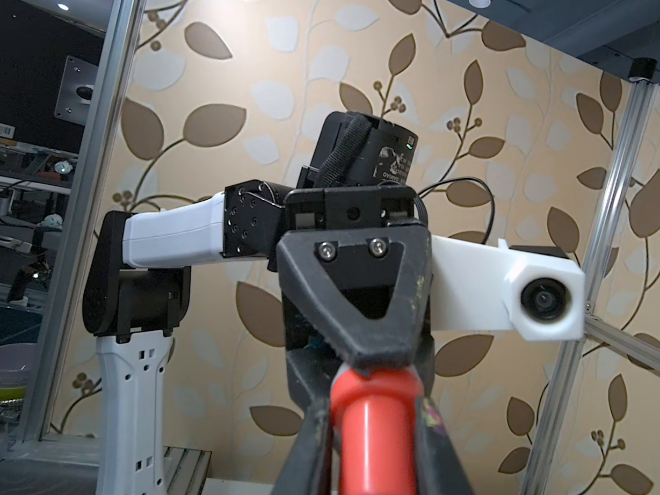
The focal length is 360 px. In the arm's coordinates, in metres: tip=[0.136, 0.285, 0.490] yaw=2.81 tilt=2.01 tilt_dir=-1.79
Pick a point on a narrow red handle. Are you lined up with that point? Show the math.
Narrow red handle: at (374, 452)
Where the gripper would land, going straight down: (375, 422)
Gap right in the picture ≈ 0.000 m
Gap up in the picture ≈ -0.013 m
Picture right, in the arm's axes = (cos(yaw), sin(yaw)) = (cos(2.81), sin(2.81)) = (-0.946, 0.326)
Picture up, in the arm's axes = (-sin(yaw), cos(yaw)) = (-0.326, -0.946)
Move = gap right · picture right + gap up · picture up = 0.000 · (-0.946, 0.326) + (-0.013) · (-0.326, -0.946) = (0.004, 0.012) m
Goal = tip + move = (0.136, 0.285) + (0.004, 0.012) = (0.140, 0.297) m
Length of the move = √(0.004² + 0.012²) = 0.013 m
Lined up (within 0.02 m)? 0.013 < 0.02, so yes
